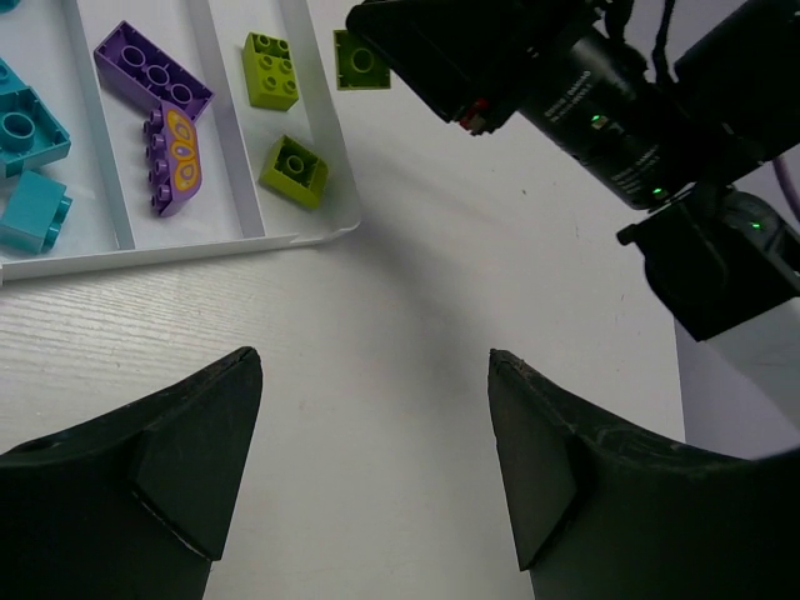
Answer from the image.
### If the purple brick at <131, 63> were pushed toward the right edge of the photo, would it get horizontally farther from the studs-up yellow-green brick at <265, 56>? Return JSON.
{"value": "no"}

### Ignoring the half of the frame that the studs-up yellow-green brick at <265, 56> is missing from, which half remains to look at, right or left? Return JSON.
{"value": "left"}

